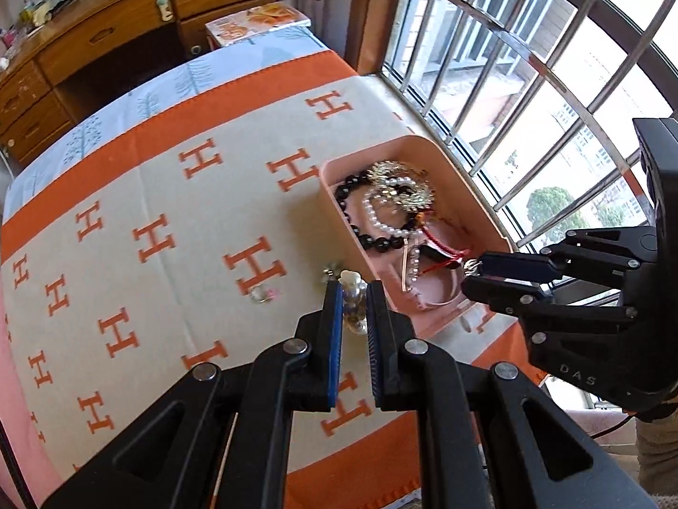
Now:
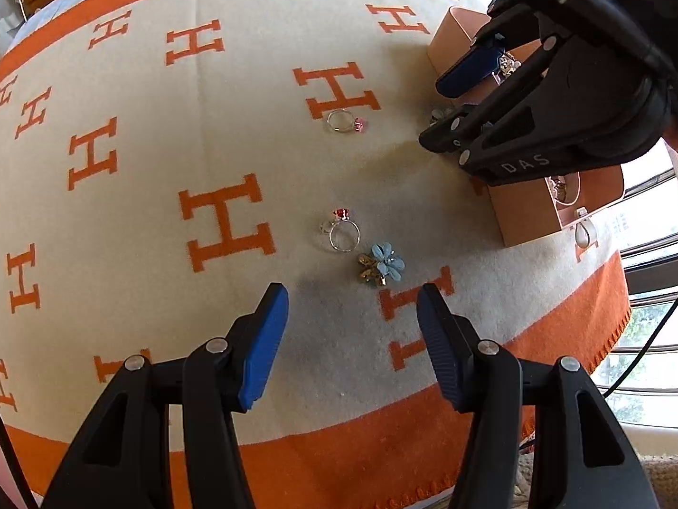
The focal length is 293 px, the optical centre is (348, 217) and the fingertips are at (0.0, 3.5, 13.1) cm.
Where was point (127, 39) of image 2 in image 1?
[105, 234]
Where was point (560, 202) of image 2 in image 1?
[434, 304]
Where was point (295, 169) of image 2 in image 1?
[242, 333]
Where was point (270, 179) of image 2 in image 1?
[230, 342]
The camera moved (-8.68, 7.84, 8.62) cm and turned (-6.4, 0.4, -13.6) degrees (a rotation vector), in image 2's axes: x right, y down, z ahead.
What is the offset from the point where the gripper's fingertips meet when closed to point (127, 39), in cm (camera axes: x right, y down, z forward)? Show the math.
Same point in image 1: (105, 234)
Lens distortion: too large to triangulate
Estimated depth ≈ 16.0 cm
Right of the camera ≈ -18.9 cm
Down from the camera ≈ -15.2 cm
Offset = (right, down, depth) - fingertips = (-18.9, -15.2, 16.0) - (0.0, 3.5, 13.1) = (-18.9, -18.7, 2.9) cm
Is that point where the fingertips would close? no
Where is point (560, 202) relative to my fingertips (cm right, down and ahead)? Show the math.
Same point in image 1: (434, 304)
Lens distortion: too large to triangulate
Estimated depth ≈ 17.1 cm
Right of the camera ≈ 15.3 cm
Down from the camera ≈ -1.1 cm
Offset = (right, down, depth) - fingertips = (15.3, -1.1, 17.1) - (0.0, 3.5, 13.1) = (15.3, -4.6, 4.0) cm
Is that point where the fingertips would close? no
